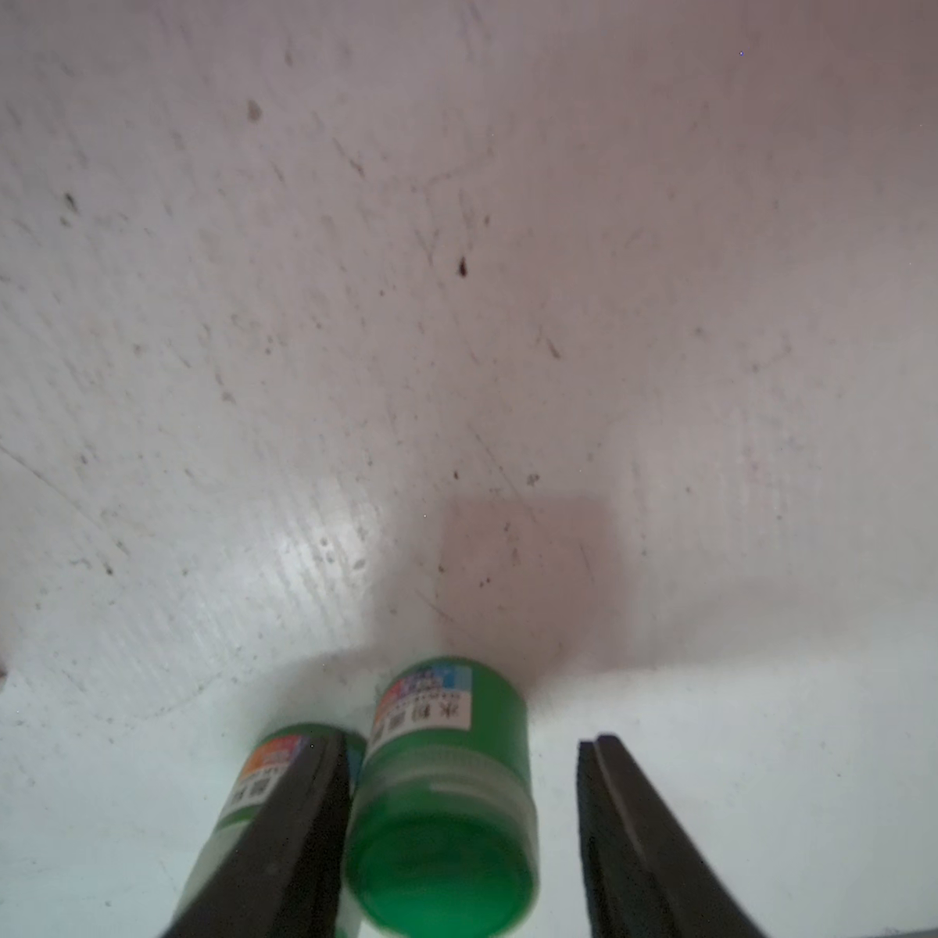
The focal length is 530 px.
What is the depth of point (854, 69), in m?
0.076
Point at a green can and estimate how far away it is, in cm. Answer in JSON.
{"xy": [445, 811], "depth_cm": 8.2}
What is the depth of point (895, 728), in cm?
11.8
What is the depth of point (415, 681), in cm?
10.9
